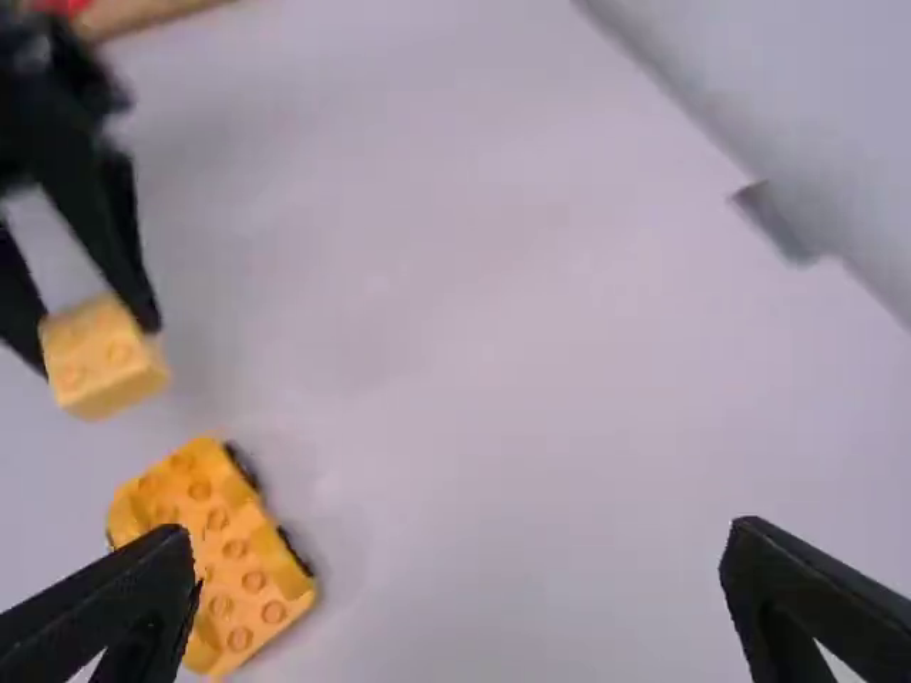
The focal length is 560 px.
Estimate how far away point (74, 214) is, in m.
0.193
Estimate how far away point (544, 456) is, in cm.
29.5
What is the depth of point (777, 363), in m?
0.328
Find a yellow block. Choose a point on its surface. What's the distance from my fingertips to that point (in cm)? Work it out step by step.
Where the fingertips would meet: pixel (461, 552), depth ≈ 9.5 cm
Yellow block: pixel (103, 366), depth ≈ 20.4 cm
Forward = object depth - fingertip depth = 20.4 - 9.5 = 10.9 cm
Right of the fingertips ≈ -13.1 cm
Down from the fingertips ≈ -2.8 cm
Straight-line distance = √(forward² + right² + down²) = √(10.9² + (-13.1)² + (-2.8)²) = 17.3 cm
